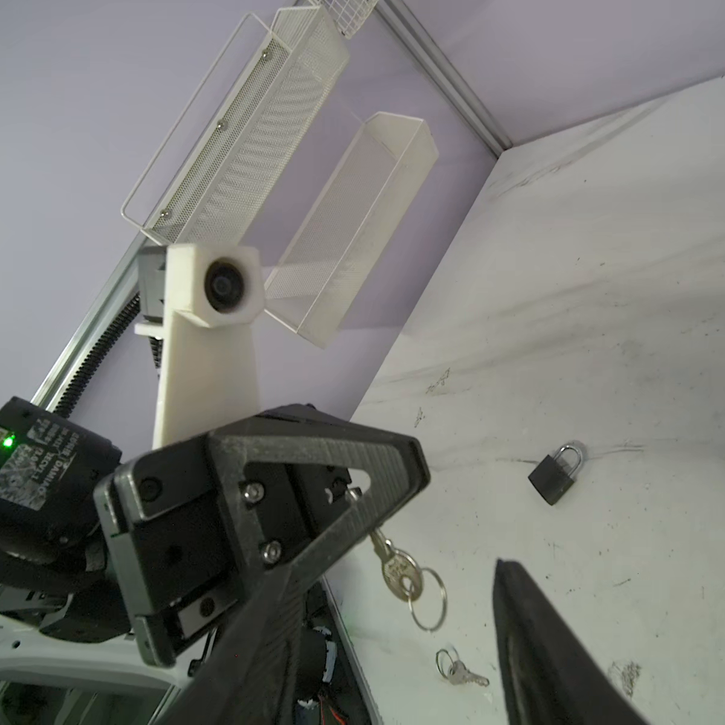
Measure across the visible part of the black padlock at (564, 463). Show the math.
Physical size ≈ 5.4 cm
Edge pixels: (538, 493), (580, 446)
Size in pixels = √((580 − 538)² + (493 − 446)²) = 63 px
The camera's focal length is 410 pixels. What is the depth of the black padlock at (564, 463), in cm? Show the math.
Distance from the camera = focal length × physical size ÷ size in pixels = 410 × 5.4 ÷ 63 = 35.1 cm
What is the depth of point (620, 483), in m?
0.319
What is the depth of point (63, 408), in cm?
55.4
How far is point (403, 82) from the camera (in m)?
0.689
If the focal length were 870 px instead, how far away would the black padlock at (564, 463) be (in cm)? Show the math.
Distance from the camera = focal length × physical size ÷ size in pixels = 870 × 5.4 ÷ 63 = 74.6 cm
